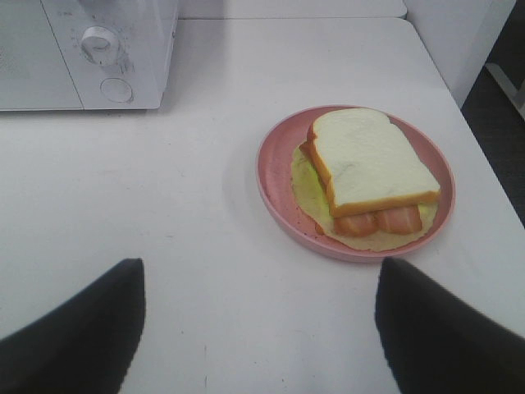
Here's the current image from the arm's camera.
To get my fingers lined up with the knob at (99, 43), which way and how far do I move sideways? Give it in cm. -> For the knob at (99, 43): 15.8cm to the left.
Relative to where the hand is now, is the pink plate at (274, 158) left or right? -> Right, as far as I can tell.
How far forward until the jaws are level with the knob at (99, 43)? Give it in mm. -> 345mm forward.
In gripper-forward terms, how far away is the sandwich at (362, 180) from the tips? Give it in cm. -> 26.9cm along the approach axis.
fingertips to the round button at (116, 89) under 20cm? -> No.
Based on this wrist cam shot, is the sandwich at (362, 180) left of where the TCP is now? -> No.
